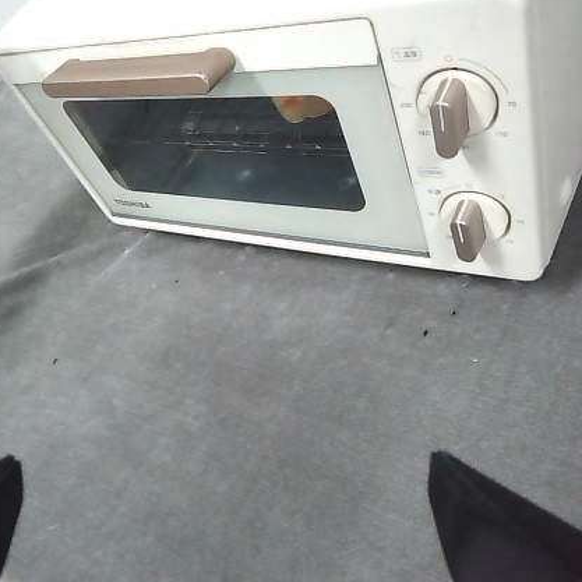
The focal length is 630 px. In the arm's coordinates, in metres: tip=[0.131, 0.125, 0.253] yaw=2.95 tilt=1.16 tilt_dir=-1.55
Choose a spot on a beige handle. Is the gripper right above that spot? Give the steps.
Beige handle: at (187, 73)
Spot straight below the gripper: below the image
Error right in the image ≈ -0.040 m
Error up in the image ≈ 0.259 m
Image right, in the arm's axes = (cos(yaw), sin(yaw)) = (cos(2.95), sin(2.95)) = (-0.982, 0.190)
Image up, in the arm's axes = (-sin(yaw), cos(yaw)) = (-0.190, -0.982)
Move = error right × image right + error up × image up = -0.040 × (-0.982, 0.190) + 0.259 × (-0.190, -0.982) = (-0.010, -0.262) m
Target = tip + move = (0.131, 0.125) + (-0.010, -0.262) = (0.121, -0.137) m
Length of the move = √((-0.010)² + (-0.262)²) = 0.262 m
Lined up (within 0.02 m)? 0.262 ≥ 0.02, so no
